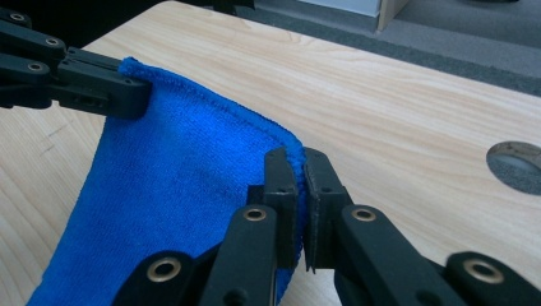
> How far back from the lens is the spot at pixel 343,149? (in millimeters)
Approx. 240mm
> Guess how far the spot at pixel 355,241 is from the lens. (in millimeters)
Approx. 62mm
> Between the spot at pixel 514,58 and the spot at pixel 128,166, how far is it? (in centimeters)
Approx. 145.5cm
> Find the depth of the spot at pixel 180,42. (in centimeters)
Approx. 39.1cm
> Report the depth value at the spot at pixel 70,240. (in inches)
Approx. 6.0in
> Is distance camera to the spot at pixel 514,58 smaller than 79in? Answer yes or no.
Yes
